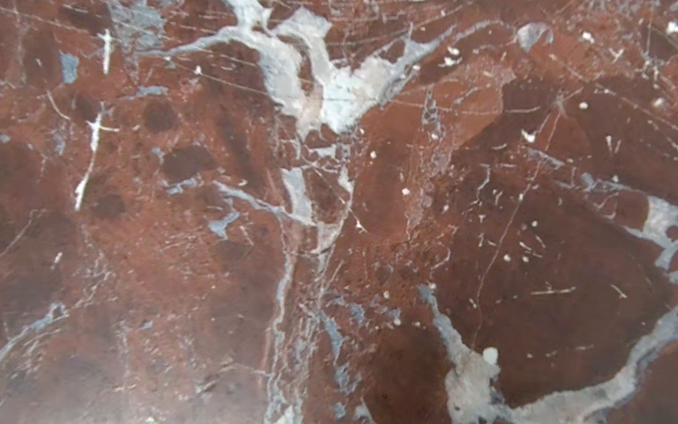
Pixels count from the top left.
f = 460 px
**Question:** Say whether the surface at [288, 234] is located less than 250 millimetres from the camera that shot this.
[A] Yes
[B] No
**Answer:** A

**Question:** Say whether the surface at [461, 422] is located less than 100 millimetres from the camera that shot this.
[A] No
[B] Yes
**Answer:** A

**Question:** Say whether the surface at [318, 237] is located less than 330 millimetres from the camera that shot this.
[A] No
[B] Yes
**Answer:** B

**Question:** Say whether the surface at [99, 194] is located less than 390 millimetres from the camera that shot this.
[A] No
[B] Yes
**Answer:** B

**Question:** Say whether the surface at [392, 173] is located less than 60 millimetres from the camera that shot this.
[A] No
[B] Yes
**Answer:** A

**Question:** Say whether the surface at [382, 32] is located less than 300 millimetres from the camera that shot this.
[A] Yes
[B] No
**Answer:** A

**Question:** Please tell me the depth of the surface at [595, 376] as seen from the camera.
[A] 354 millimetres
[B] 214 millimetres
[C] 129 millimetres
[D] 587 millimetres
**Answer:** C

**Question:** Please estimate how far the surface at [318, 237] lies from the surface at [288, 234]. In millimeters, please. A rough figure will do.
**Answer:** 9 millimetres.

